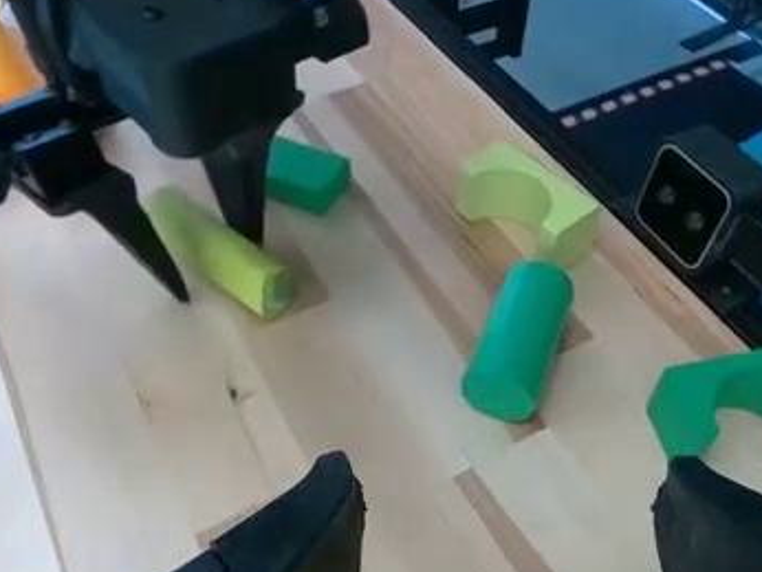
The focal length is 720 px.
With sorted(objs, key=lambda o: -o.x), would the green cylinder at (516, 335) appear after or before a detection at the image's centre column? -> before
Answer true or false: in the wrist camera view, the gripper is to the left of the darker green arch at (747, 397). -> true
If you widened the canvas to add room next to the pale green arch at (527, 199) on the side away from the darker green arch at (747, 397), which edge would you extend, left or right? -> left
If the camera wanted to lean toward the pale green arch at (527, 199), which way would it lean, left or right? -> right
Trimming the image upward from its lower edge, which of the green cylinder at (516, 335) or the pale green arch at (527, 199) is the last to be trimmed off? -> the pale green arch
